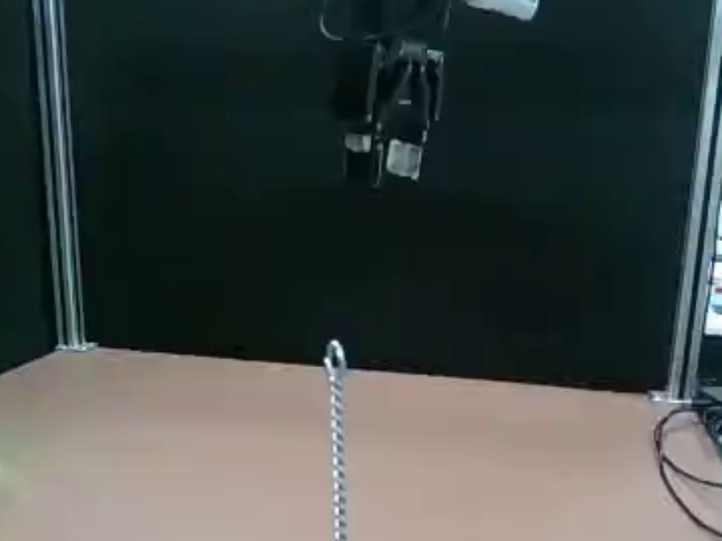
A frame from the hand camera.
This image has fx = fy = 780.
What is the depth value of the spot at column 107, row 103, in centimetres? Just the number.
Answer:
142.2
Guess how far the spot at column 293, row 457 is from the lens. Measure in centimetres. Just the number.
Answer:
101.1
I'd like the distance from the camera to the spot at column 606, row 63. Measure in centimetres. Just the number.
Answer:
124.5
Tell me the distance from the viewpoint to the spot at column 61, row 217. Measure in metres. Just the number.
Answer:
1.450
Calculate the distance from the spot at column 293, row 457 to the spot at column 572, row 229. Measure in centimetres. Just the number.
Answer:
61.0
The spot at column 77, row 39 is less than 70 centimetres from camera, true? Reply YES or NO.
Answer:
NO
